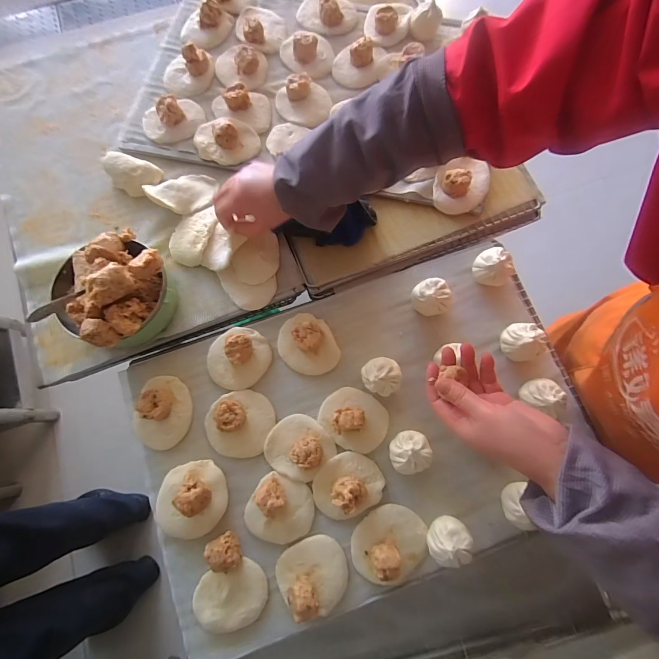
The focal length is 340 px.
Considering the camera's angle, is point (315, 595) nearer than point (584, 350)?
Yes

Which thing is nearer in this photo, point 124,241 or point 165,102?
point 124,241

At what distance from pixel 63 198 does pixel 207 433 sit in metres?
0.44

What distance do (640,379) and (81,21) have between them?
2.64 meters

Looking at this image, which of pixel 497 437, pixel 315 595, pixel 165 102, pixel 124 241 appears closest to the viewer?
pixel 497 437

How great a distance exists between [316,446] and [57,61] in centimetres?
80.2

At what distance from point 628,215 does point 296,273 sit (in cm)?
129.7

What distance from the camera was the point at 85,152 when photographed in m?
0.58

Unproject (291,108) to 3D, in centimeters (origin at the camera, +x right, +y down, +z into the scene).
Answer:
(-6.3, -37.3, 58.1)

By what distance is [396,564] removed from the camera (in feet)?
1.33

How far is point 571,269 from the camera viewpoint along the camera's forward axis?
1379 millimetres

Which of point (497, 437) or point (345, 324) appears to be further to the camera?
point (345, 324)

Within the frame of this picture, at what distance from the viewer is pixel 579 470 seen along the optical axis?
11.26 inches

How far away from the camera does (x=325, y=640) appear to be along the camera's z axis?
52.7cm

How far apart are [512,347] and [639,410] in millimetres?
174

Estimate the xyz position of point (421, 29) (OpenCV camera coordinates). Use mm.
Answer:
(161, -523, 599)

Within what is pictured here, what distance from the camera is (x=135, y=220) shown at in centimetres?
55.6

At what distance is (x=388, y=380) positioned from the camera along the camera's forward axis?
0.45 metres

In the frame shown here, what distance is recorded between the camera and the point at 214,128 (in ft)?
1.75

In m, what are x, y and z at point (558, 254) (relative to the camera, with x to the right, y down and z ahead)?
(0.912, -0.298, 1.370)

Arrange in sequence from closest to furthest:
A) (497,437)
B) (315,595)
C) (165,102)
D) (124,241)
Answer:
(497,437)
(315,595)
(124,241)
(165,102)

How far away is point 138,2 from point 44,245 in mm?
2131

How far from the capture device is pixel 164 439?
46.9 cm
